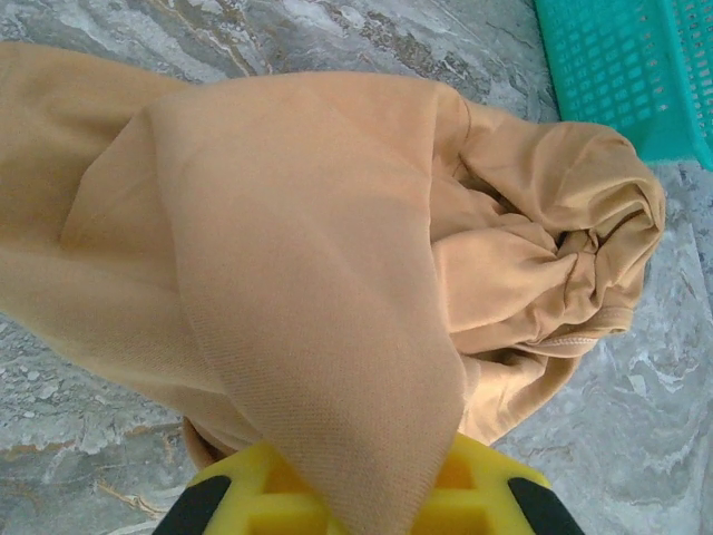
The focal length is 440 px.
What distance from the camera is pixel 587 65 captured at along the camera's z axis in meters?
0.355

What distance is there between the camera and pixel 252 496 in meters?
0.059

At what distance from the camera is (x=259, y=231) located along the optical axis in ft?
0.350

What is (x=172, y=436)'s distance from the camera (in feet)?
0.585

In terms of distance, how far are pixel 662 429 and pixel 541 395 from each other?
26.1 centimetres

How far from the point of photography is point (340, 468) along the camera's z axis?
0.215 feet

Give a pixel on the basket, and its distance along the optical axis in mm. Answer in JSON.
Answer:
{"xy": [635, 67], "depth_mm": 319}

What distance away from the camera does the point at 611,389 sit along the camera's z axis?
38.1cm

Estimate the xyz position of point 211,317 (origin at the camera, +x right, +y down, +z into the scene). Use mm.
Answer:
(-31, 10, 89)

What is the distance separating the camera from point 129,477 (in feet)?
0.550

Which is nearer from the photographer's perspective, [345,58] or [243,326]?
[243,326]

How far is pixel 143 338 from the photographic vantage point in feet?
0.427

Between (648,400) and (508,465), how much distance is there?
44.6cm

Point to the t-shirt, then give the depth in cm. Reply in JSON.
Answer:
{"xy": [323, 279], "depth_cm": 9.9}

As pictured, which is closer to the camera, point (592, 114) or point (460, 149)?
point (460, 149)

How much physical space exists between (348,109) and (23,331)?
0.510 feet

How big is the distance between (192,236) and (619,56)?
36.1 centimetres

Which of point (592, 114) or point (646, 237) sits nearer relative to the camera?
point (646, 237)

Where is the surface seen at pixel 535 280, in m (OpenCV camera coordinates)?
(0.097, 0.007, 0.244)
